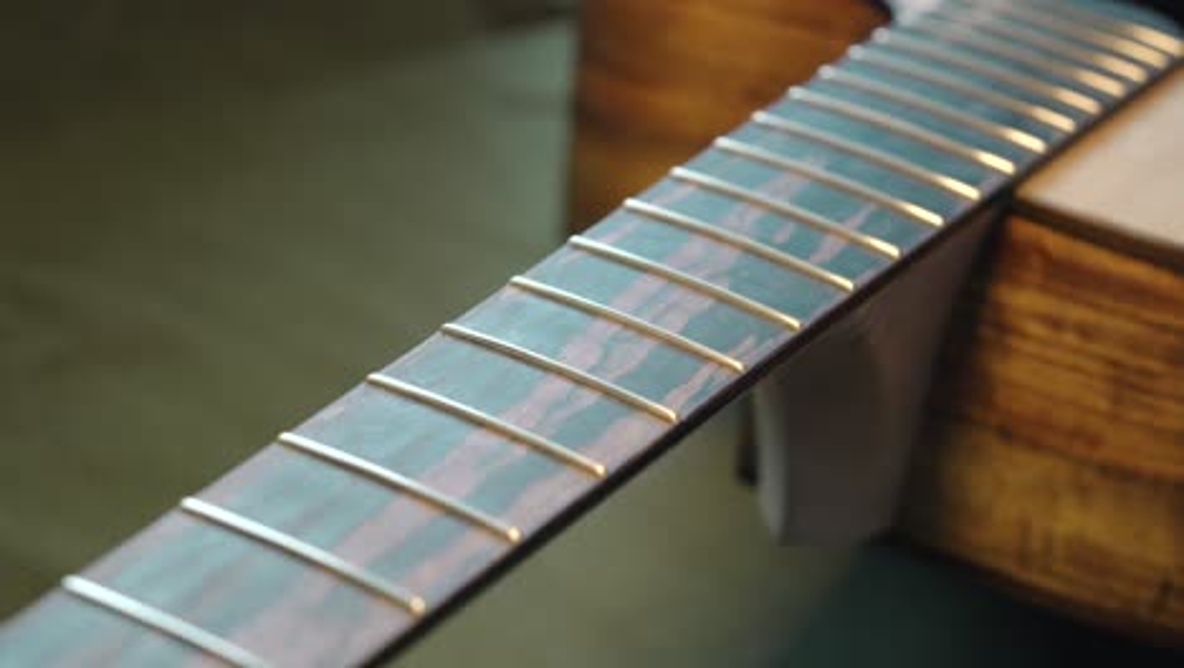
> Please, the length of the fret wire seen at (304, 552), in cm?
4 centimeters.
